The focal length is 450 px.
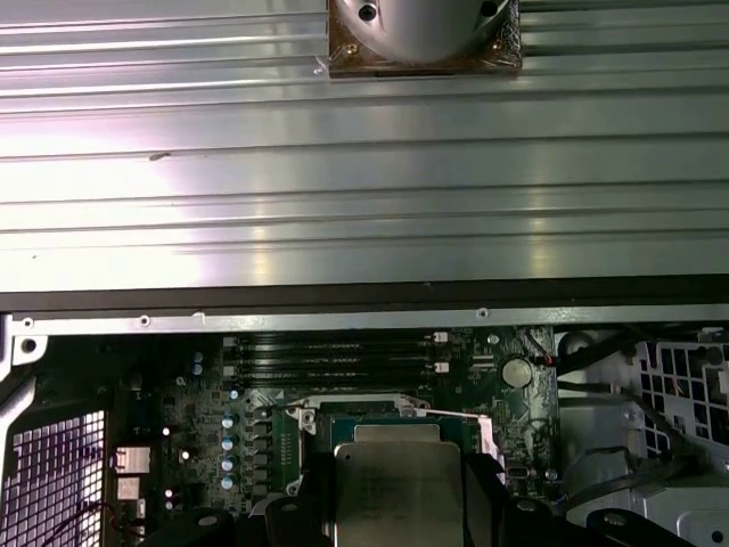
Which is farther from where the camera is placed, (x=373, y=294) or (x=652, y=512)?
(x=652, y=512)

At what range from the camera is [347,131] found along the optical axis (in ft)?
1.23

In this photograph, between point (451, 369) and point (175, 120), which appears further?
point (175, 120)

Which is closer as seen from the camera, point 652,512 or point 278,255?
point 652,512

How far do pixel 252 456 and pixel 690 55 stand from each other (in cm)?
47.1

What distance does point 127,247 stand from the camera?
37.4 centimetres

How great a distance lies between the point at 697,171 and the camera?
0.36 metres

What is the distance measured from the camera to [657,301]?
17.8 cm

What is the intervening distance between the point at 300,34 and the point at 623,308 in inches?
13.49

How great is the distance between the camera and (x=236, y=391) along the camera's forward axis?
32.0 centimetres

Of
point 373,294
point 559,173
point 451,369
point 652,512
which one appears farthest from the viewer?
point 559,173

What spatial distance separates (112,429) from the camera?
0.977 feet

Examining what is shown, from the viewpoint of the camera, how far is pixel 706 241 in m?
0.35

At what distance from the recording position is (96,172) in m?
0.38

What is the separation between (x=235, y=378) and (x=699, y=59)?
0.45 m

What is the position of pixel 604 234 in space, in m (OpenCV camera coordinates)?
(0.193, -0.037, 0.358)

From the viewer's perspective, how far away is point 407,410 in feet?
1.03

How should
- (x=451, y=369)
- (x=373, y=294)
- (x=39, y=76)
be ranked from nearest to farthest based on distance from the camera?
(x=373, y=294) < (x=451, y=369) < (x=39, y=76)

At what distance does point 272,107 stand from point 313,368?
22.0cm

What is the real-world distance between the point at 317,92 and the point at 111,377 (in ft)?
0.88

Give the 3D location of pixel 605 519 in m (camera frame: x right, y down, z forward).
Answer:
(0.057, 0.056, 0.105)

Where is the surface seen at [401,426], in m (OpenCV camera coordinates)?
(0.014, 0.052, 0.160)

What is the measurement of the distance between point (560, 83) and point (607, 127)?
5.2 cm
